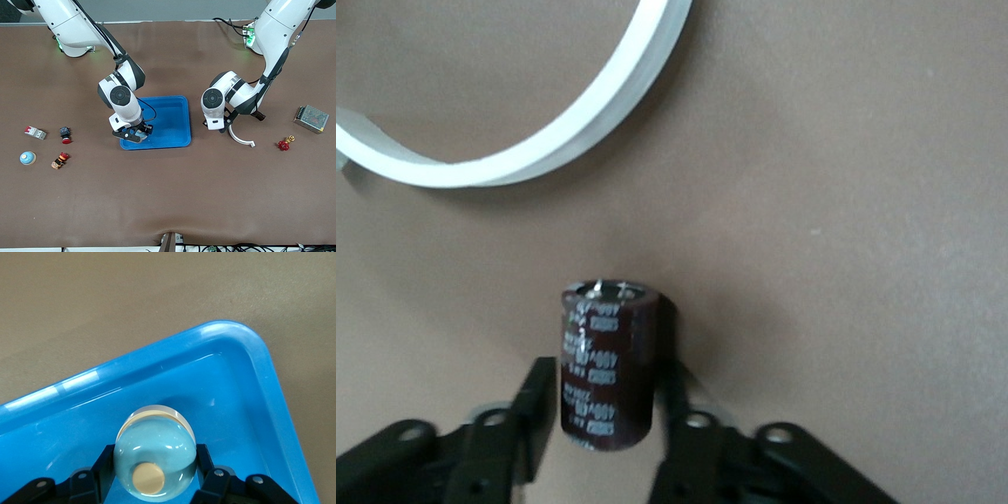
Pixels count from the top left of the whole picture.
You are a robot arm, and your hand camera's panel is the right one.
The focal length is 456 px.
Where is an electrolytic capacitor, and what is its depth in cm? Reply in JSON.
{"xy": [608, 364], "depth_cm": 12.6}
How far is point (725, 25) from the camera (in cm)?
13.6
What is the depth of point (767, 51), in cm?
13.3
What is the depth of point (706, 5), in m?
0.136
